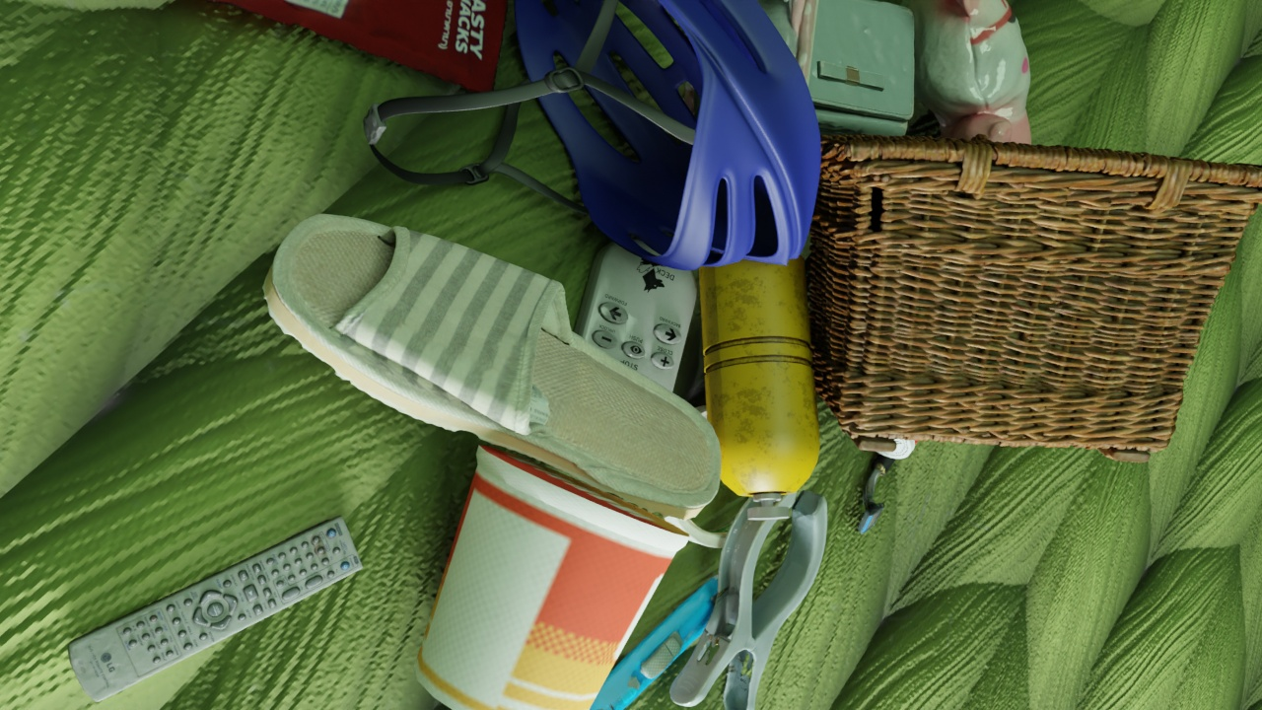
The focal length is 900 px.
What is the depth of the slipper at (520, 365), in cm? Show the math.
Opposite edges: (270, 267), (720, 446)
Actual size across the line of sight: about 26.0 cm
Size in pixels = sqrt((720 - 270)^2 + (446 - 267)^2) = 484 px
Distance = focal length * actual size / size in pixels = 900 * 26.0 / 484 = 48.3 cm
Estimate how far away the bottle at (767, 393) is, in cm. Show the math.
Opposite edges: (748, 262), (770, 494)
Actual size across the line of sight: about 14.8 cm
Size in pixels = sqrt((770 - 748)^2 + (494 - 262)^2) = 233 px
Distance = focal length * actual size / size in pixels = 900 * 14.8 / 233 = 57.2 cm
